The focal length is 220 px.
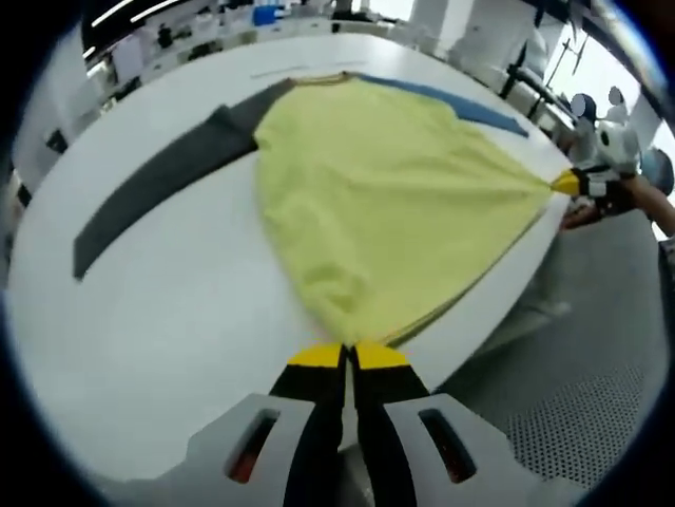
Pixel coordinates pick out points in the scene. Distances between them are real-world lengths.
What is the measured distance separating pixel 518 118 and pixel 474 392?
71.0 centimetres

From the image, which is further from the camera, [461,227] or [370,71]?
[370,71]

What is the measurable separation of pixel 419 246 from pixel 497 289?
0.285 ft

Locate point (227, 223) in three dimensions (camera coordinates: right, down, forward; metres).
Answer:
(-0.104, -0.023, 0.176)

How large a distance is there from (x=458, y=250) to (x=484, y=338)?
3.18 inches

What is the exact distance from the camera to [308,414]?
56mm

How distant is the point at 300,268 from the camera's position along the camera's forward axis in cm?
16.1

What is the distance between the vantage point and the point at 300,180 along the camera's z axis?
199 millimetres

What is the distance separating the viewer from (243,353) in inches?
5.12

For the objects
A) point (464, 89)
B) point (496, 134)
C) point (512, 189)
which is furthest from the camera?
point (464, 89)

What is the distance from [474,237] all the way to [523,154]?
0.301 m

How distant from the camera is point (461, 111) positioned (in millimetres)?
338

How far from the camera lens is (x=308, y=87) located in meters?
0.310

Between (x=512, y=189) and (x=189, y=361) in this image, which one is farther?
(x=512, y=189)

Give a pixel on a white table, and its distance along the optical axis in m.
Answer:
(158, 317), 0.129 m

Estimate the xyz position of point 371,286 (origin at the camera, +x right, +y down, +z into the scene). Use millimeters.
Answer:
(18, 27, 159)

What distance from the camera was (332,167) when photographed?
211 millimetres

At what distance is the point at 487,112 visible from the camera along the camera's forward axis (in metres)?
0.375
